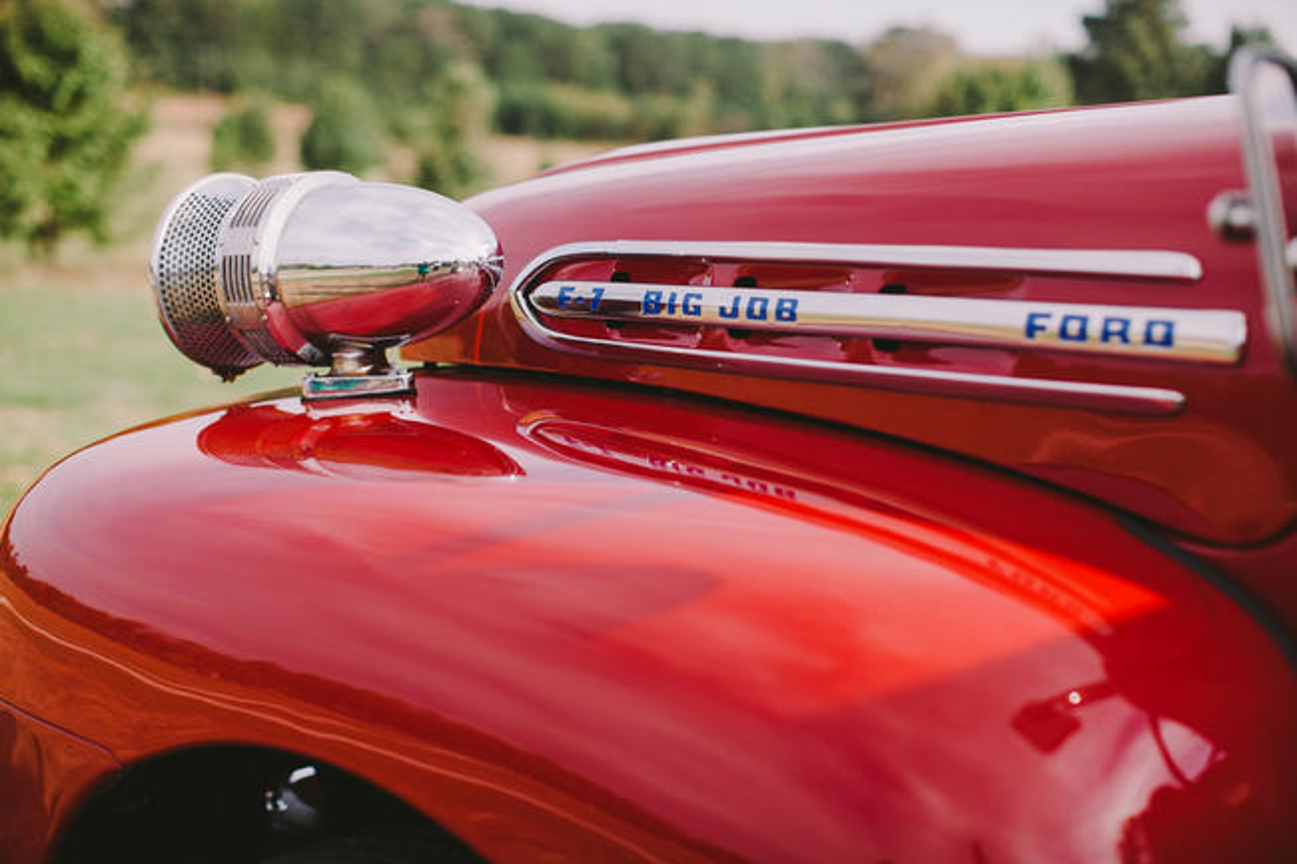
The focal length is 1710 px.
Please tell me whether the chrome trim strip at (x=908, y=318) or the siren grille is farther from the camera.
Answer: siren grille
